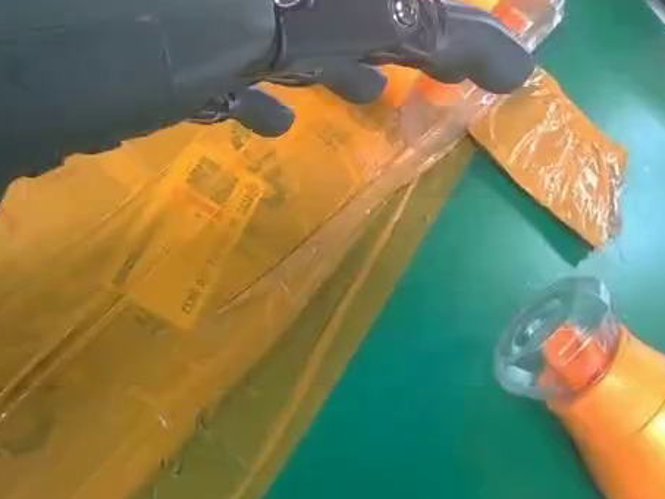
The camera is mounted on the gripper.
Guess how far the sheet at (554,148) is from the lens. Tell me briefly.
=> The camera sees the sheet at (554,148) at a depth of 39.8 centimeters.
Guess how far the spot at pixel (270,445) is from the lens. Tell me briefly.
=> The camera sees the spot at pixel (270,445) at a depth of 21.8 centimeters.
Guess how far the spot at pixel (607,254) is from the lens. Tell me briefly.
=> The camera sees the spot at pixel (607,254) at a depth of 38.6 centimeters.
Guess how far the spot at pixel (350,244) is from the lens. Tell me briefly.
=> The camera sees the spot at pixel (350,244) at a depth of 27.8 centimeters.
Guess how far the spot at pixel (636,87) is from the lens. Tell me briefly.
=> The camera sees the spot at pixel (636,87) at a depth of 53.4 centimeters.
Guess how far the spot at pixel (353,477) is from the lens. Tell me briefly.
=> The camera sees the spot at pixel (353,477) at a depth of 22.7 centimeters.
